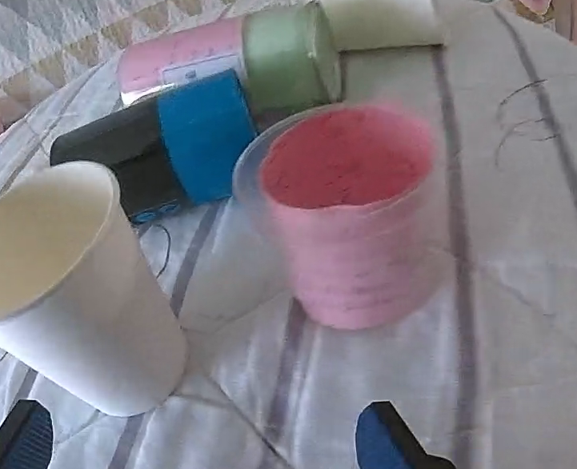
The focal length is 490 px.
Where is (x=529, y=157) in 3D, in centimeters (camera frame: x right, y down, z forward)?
(12.4, -4.1, 23.0)

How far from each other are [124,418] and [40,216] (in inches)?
3.55

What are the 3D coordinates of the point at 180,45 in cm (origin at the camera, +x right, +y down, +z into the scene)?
(-6.2, -11.7, 28.2)

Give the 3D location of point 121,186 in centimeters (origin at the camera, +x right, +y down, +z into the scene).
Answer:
(-8.1, -2.4, 23.1)

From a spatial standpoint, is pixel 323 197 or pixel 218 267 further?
pixel 218 267

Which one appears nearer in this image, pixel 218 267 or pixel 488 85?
pixel 218 267

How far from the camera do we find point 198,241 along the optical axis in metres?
0.247

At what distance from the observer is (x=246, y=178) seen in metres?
0.168

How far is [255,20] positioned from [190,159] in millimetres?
106

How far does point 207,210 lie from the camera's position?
261 mm

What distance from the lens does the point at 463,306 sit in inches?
7.24

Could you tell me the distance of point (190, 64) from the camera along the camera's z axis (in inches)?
10.96

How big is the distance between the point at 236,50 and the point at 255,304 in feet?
0.490

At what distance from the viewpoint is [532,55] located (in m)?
0.292

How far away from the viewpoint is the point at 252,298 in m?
0.213

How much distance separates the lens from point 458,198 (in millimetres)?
223

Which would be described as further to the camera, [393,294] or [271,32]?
[271,32]

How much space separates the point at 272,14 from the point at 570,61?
20.0cm

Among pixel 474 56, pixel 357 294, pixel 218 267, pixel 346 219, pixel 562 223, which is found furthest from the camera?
pixel 474 56

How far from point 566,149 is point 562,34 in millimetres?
1219

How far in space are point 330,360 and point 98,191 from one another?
4.11 inches

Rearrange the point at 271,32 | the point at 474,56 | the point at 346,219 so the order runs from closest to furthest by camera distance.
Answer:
1. the point at 346,219
2. the point at 271,32
3. the point at 474,56

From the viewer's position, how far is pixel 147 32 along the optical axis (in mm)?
1224
